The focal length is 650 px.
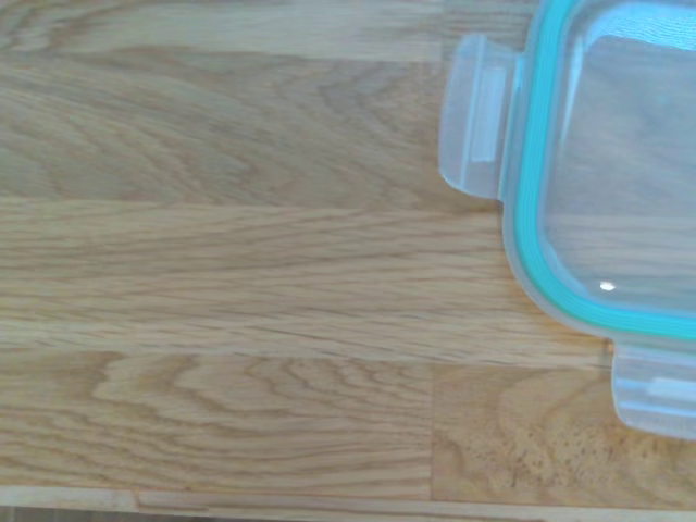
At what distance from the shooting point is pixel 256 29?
223mm

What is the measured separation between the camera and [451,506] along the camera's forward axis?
212mm

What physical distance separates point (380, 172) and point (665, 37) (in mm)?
105

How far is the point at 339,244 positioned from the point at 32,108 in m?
0.114

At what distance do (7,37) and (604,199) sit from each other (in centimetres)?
20.9

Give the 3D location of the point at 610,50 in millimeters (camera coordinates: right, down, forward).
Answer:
(85, -72, 219)

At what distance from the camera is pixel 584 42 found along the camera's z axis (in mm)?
219

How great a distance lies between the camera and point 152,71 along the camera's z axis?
0.731 ft

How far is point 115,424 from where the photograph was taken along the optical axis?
216 millimetres

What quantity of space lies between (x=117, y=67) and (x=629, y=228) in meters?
0.179

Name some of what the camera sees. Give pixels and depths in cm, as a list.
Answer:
- lid [609, 196]: 21.6 cm

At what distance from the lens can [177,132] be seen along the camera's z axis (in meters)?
0.221

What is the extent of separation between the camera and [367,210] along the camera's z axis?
0.218 m

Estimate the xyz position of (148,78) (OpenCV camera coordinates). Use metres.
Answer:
(-0.071, -0.063, 0.223)

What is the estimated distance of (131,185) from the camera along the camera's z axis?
0.220 m
